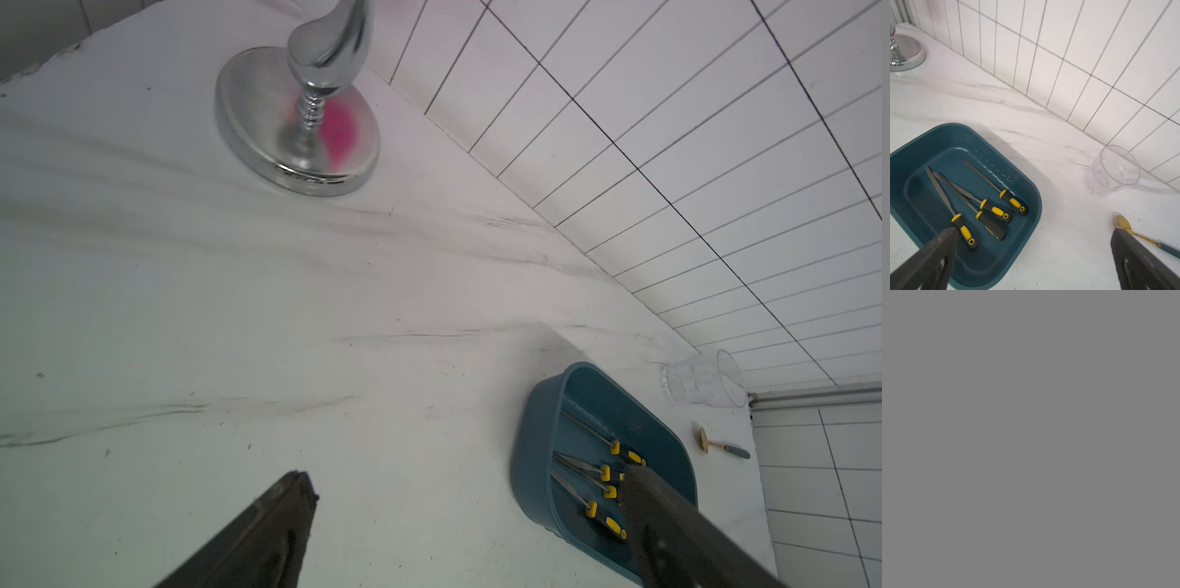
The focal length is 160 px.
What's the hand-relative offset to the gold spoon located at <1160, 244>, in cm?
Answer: Right: 25.5 centimetres, down: 23.1 centimetres, forward: 15.4 centimetres
